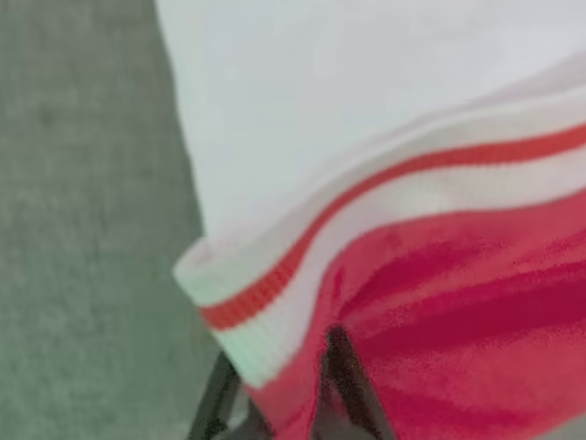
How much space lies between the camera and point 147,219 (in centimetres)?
9.9

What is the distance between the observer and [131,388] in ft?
0.346

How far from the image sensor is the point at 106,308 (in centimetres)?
10.1

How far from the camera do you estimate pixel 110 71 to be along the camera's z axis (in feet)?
0.307

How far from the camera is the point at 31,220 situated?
9.6 centimetres

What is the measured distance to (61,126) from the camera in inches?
3.69

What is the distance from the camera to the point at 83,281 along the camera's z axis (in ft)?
0.326

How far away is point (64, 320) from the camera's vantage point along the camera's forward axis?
0.100 m

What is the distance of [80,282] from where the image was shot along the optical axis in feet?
0.327
